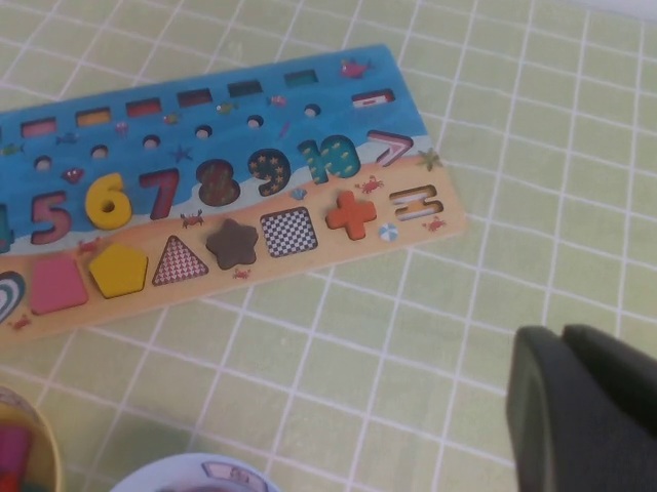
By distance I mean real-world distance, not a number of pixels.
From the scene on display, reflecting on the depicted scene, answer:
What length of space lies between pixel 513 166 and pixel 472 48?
127 millimetres

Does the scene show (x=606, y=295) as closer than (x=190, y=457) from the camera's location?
No

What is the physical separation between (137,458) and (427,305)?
21.0cm

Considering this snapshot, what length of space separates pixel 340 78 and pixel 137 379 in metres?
0.291

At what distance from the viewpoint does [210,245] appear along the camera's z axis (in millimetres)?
437

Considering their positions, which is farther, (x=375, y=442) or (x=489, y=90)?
(x=489, y=90)

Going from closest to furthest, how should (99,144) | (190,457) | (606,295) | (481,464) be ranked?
(190,457) → (481,464) → (606,295) → (99,144)

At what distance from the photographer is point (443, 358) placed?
41.1 centimetres

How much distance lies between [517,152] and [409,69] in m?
0.118

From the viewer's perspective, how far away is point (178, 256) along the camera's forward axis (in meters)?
0.434

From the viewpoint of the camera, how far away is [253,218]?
17.76 inches

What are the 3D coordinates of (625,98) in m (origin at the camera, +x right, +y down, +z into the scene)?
(0.256, -0.130, 0.525)

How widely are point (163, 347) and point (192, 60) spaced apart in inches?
9.98

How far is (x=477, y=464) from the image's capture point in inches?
14.98

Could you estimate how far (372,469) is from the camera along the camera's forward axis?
376mm

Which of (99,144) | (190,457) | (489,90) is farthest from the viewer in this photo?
(489,90)

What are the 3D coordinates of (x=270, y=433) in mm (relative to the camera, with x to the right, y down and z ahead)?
(-31, 111, 384)

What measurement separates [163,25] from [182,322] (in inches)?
11.00

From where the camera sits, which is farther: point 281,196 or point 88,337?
point 281,196

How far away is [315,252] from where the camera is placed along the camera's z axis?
44.1 centimetres

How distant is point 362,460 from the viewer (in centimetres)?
37.9

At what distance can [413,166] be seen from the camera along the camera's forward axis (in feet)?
1.576

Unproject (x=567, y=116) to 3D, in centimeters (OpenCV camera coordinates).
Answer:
(20.3, -11.3, 51.4)
